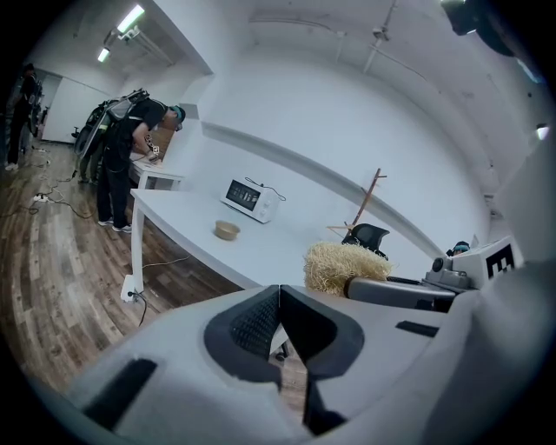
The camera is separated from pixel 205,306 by 0.070 m.
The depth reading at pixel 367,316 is 0.052 m.
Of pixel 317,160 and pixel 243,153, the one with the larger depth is pixel 243,153.
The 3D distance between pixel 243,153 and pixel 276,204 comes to 0.805 m.
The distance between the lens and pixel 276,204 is 1.143 m.
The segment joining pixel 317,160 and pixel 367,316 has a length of 1.350 m.
